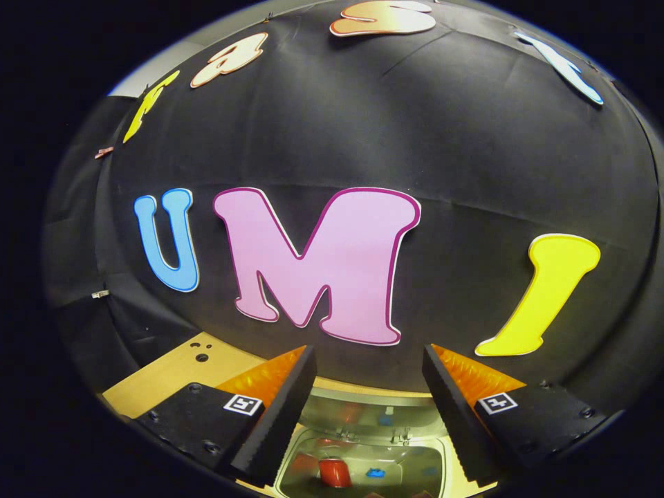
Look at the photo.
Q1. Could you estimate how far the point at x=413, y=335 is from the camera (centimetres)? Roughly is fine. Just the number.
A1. 33

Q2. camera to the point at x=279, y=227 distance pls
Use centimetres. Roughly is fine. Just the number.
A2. 33

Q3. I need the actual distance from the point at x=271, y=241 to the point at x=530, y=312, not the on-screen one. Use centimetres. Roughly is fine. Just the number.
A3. 44

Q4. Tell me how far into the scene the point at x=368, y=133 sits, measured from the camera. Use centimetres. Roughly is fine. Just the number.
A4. 24

